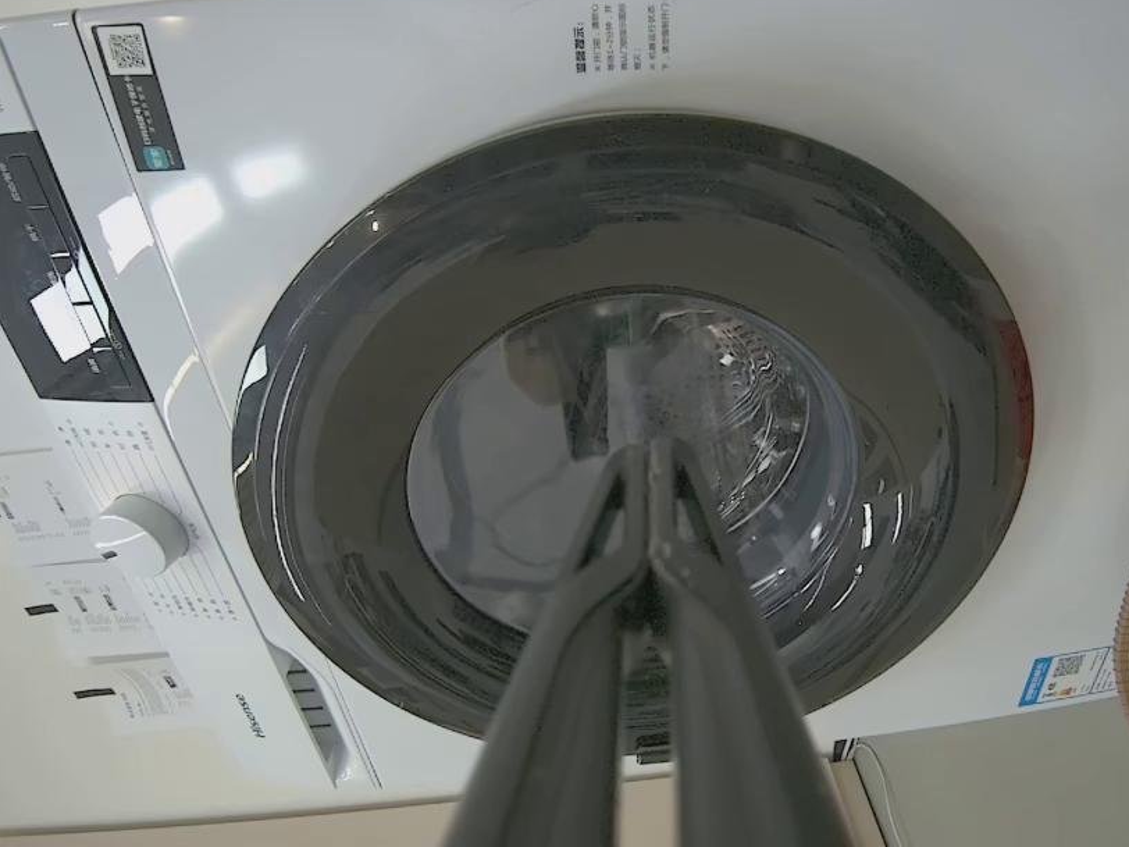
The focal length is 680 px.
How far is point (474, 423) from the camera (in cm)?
46.4
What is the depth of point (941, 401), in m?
0.42
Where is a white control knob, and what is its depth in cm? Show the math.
Position in the image: (139, 531)
Opposite edges: (108, 505), (168, 565)
Size in the image = sqrt((168 - 108)^2 + (565 - 505)^2) = 85 px
True size: about 5.8 cm
Depth = focal length * true size / size in the image = 680 * 5.8 / 85 = 46.4 cm
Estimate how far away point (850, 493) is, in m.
0.47
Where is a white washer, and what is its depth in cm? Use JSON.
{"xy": [937, 181], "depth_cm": 40.5}
